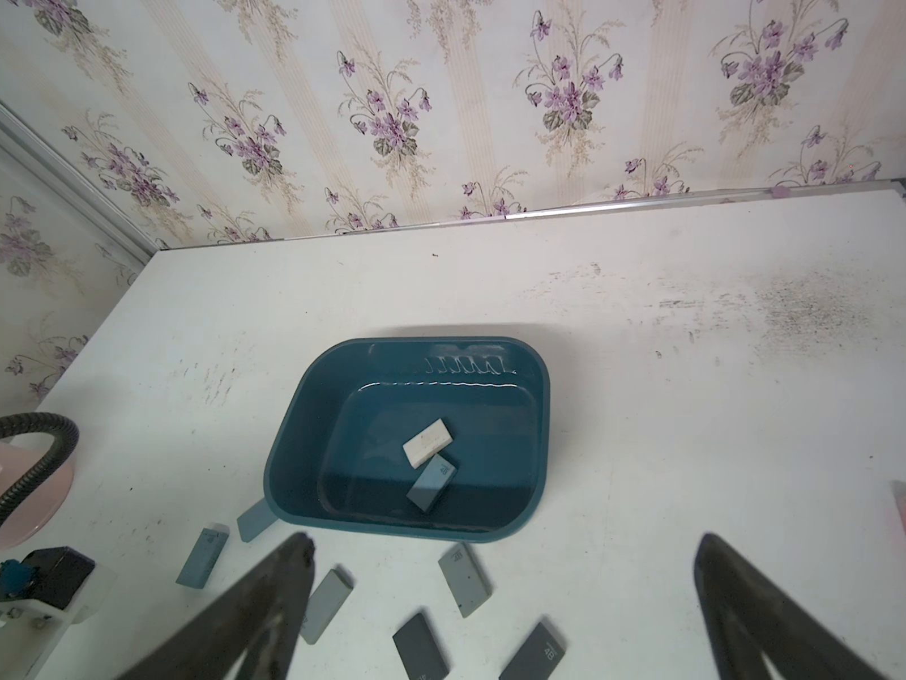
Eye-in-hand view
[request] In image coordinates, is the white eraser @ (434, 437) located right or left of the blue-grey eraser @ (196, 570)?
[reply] right
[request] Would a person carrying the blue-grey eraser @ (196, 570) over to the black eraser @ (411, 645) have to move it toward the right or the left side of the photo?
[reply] right
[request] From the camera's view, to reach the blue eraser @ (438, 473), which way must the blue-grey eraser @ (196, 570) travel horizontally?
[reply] right
